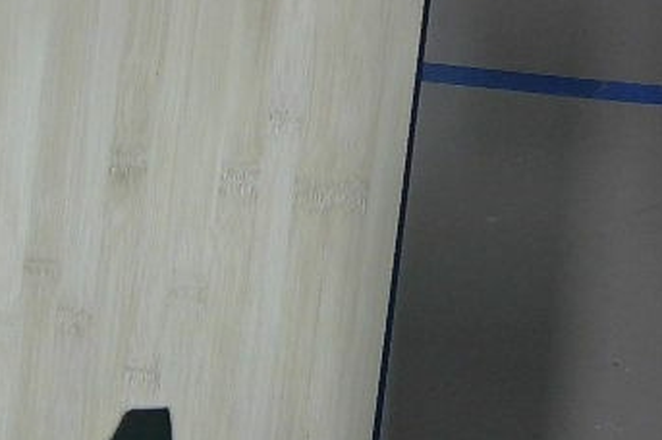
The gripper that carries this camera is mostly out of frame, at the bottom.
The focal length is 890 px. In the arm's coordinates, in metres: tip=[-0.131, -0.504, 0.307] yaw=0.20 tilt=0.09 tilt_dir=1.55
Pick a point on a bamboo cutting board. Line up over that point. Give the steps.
Bamboo cutting board: at (180, 47)
Where the gripper would land: (385, 207)
Offset right in the picture ≈ -0.103 m
Offset up in the picture ≈ 0.084 m
Picture right, in the arm's axes = (cos(yaw), sin(yaw)) = (cos(0.20), sin(0.20)) = (0.980, 0.199)
Picture up, in the arm's axes = (-sin(yaw), cos(yaw)) = (-0.199, 0.980)
Move = offset right × picture right + offset up × picture up = -0.103 × (0.980, 0.199) + 0.084 × (-0.199, 0.980) = (-0.118, 0.062) m
Goal = tip + move = (-0.131, -0.504) + (-0.118, 0.062) = (-0.249, -0.442) m
Distance to move = √((-0.118)² + 0.062²) = 0.133 m
Lined up already (within 0.02 m)? 0.133 ≥ 0.02, so no
